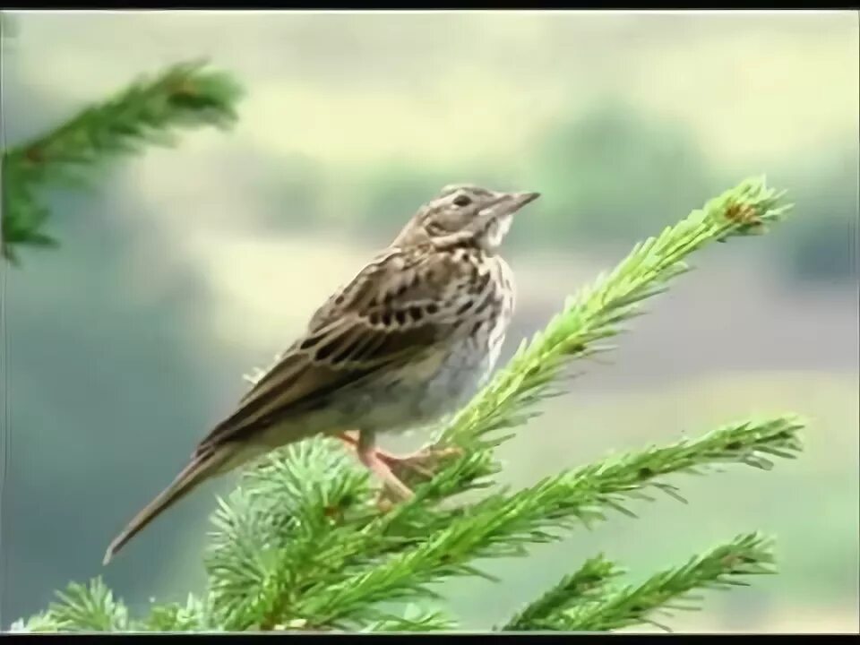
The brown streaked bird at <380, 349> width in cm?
4 cm.
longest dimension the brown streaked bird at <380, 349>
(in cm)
14 cm.
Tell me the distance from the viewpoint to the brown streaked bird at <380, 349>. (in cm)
44 cm.
